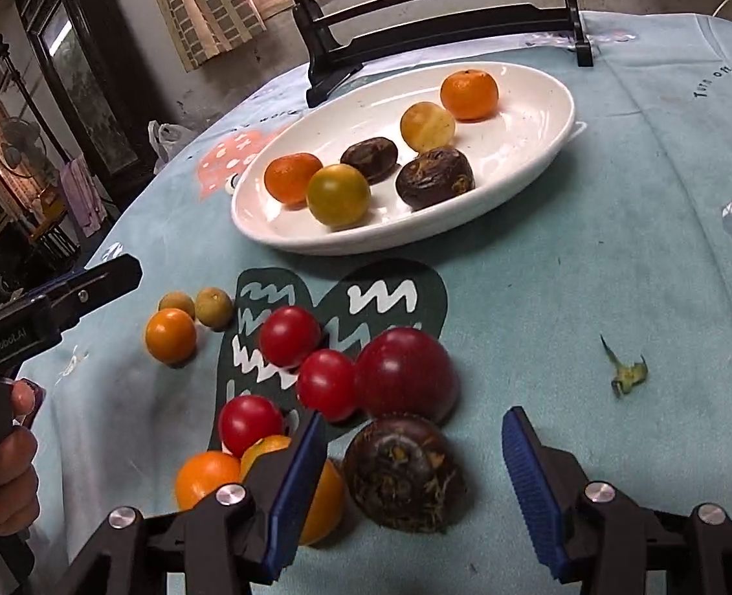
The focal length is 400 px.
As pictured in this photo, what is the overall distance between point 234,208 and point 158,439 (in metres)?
0.162

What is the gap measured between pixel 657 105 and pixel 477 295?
225 mm

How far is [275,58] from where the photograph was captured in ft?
3.808

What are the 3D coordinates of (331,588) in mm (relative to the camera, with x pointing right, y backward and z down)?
(-16, -117, 105)

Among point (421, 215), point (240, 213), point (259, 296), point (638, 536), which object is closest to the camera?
point (638, 536)

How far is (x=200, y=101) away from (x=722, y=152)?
1.684 meters

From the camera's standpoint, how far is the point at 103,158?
1.509 meters

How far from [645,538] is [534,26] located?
510mm

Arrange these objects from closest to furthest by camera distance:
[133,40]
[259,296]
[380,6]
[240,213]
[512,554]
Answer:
1. [512,554]
2. [259,296]
3. [240,213]
4. [380,6]
5. [133,40]

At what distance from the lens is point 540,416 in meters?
0.130

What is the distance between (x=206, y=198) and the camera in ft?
1.293

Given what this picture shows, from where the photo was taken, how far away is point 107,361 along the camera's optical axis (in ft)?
0.931

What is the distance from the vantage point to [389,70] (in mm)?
473

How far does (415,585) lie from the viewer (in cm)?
10.8

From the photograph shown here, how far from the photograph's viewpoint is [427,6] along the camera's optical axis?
0.882 m

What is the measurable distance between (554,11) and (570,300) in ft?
1.351

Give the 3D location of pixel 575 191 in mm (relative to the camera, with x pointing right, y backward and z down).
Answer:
(118, -200, -62)

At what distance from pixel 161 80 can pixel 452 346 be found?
5.817 feet

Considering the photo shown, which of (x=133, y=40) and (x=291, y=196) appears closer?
(x=291, y=196)

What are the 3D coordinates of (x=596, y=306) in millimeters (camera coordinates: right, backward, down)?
(97, -149, 3)

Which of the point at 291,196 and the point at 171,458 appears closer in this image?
the point at 171,458

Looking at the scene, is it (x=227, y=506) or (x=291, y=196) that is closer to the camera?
(x=227, y=506)

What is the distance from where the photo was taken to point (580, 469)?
0.078 meters
